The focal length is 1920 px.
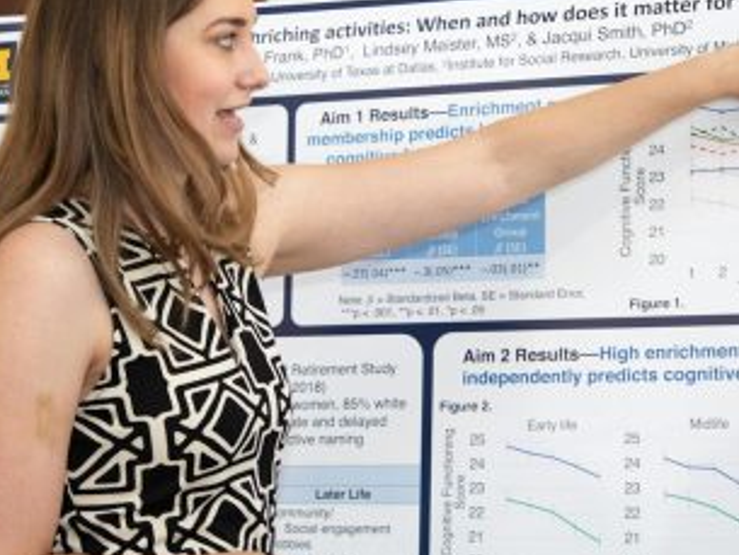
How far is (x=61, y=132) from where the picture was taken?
186 centimetres

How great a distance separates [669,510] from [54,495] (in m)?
0.73

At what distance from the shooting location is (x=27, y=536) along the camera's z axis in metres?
1.72

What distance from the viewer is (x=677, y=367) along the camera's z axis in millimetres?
2136

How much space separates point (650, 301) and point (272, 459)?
0.51 meters

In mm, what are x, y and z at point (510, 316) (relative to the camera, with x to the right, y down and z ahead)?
(162, 44, 2214)

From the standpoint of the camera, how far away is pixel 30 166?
73.5 inches

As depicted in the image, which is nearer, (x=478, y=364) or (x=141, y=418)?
(x=141, y=418)

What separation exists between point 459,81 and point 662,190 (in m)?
0.30

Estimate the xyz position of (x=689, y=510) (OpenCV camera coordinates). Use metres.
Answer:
(0.35, 0.25, 2.11)

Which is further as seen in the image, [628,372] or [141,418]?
[628,372]

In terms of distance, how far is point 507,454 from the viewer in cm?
219

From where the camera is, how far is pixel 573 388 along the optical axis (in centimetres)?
218

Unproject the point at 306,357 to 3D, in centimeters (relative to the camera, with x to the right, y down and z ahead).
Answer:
(-8, 10, 230)

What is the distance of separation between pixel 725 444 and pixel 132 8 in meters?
0.80

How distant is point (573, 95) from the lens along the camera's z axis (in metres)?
2.23

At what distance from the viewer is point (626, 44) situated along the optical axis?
221cm

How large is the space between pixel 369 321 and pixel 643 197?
1.18ft

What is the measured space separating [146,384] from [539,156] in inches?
22.8

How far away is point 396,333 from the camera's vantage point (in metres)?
2.27

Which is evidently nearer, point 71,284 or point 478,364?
point 71,284
